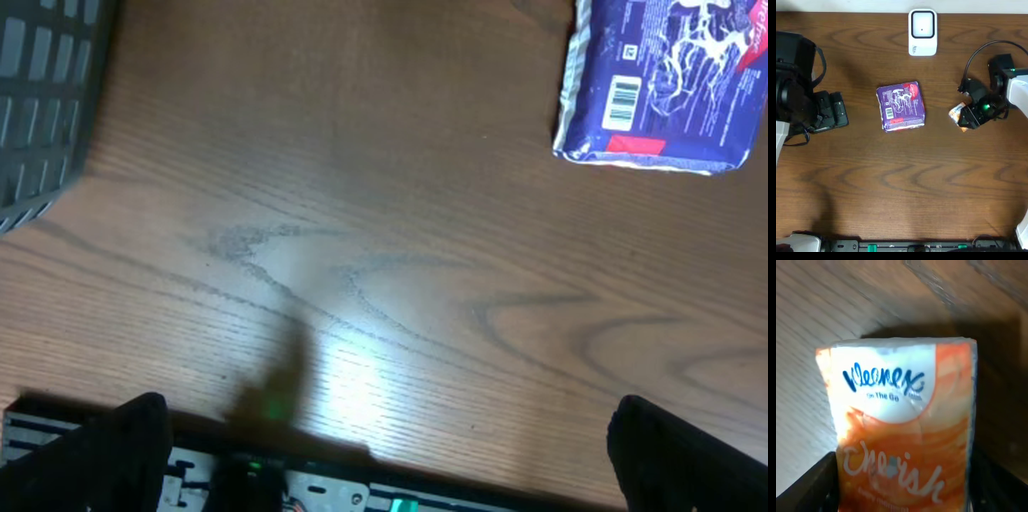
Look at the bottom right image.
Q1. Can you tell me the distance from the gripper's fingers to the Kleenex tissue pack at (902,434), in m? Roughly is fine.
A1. About 0.03 metres straight-line.

